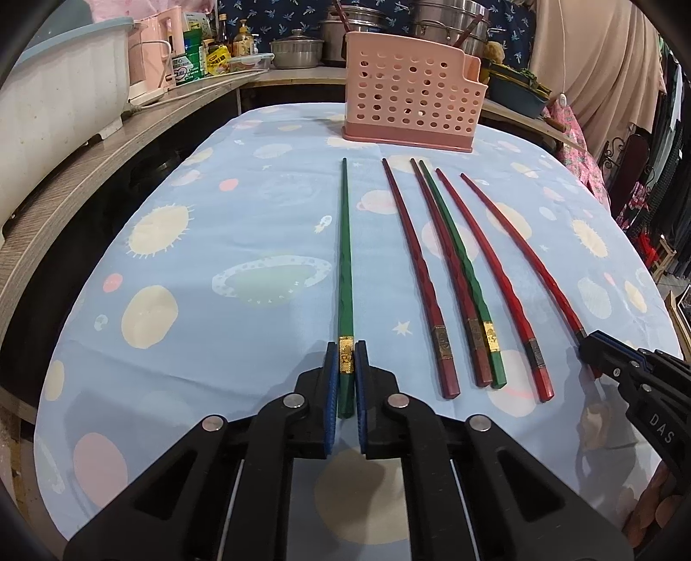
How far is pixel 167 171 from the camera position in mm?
413

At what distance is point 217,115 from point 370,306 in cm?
62.1

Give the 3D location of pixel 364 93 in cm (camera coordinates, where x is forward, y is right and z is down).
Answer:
(26.2, 2.1, -22.4)

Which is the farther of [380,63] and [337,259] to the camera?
[380,63]

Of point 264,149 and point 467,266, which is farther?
point 264,149

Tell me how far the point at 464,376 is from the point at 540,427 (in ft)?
0.198

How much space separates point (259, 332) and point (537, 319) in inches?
7.04

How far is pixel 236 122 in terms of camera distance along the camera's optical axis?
36.4cm

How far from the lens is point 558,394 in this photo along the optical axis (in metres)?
0.112

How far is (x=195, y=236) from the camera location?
0.180 m

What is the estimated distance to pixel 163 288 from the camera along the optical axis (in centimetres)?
14.8

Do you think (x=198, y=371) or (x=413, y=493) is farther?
(x=198, y=371)

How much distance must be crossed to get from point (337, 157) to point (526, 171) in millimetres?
282

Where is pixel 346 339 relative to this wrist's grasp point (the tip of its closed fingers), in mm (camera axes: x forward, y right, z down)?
(3, 0, -4)

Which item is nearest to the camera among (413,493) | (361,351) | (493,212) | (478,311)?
(413,493)

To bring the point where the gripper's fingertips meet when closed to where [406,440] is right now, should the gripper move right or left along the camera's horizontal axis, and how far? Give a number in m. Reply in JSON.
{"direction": "right", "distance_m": 0.017}

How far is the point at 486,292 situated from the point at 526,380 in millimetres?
65

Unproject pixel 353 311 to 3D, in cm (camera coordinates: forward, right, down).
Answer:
(14.7, 0.4, 1.8)

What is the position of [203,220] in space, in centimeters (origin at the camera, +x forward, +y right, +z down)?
(19.3, -11.8, -4.9)

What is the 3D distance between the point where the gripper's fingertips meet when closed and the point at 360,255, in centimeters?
6.8

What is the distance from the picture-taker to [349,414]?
4.36 inches

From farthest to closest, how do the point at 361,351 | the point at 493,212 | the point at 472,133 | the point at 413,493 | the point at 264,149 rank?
the point at 472,133 > the point at 264,149 > the point at 493,212 > the point at 361,351 > the point at 413,493

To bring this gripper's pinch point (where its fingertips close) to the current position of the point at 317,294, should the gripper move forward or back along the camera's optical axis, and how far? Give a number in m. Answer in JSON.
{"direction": "forward", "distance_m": 0.023}

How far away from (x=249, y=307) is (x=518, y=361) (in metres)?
0.162

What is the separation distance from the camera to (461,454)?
0.206 ft

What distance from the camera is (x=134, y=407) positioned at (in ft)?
0.318

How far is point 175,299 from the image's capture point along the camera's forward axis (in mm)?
144
